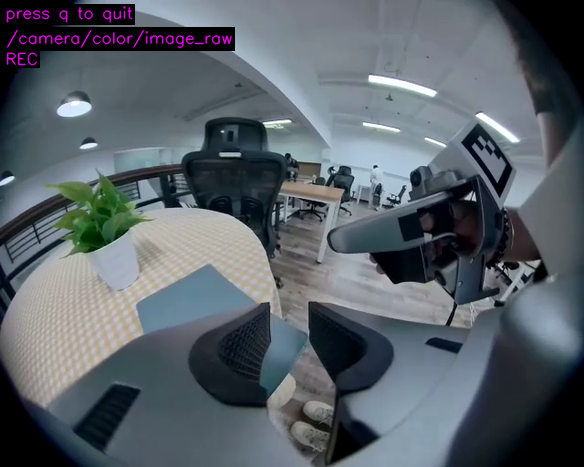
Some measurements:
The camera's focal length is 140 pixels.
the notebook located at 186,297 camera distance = 0.17m
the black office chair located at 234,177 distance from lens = 0.61m
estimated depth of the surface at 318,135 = 3.47m
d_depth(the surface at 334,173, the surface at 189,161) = 2.10m
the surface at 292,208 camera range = 3.16m
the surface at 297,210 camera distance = 3.09m
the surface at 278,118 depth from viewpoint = 3.91m
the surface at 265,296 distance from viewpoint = 0.21m
